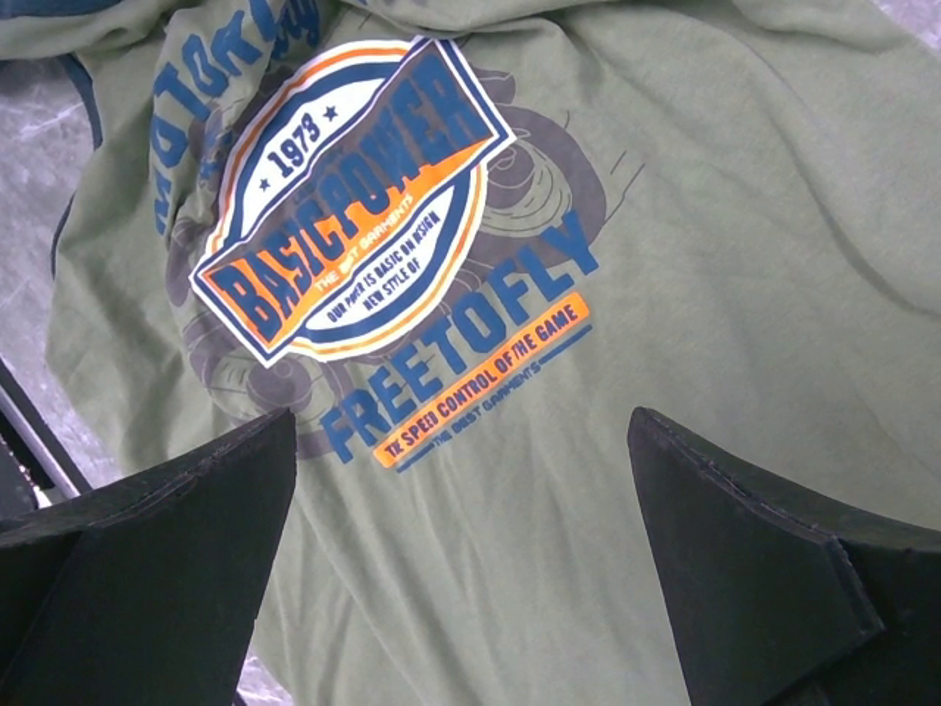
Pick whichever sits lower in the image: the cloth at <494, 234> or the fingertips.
The fingertips.

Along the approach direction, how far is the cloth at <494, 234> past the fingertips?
About 4.9 in.

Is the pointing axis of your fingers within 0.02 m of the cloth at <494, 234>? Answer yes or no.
no

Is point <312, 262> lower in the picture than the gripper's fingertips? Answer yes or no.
No.

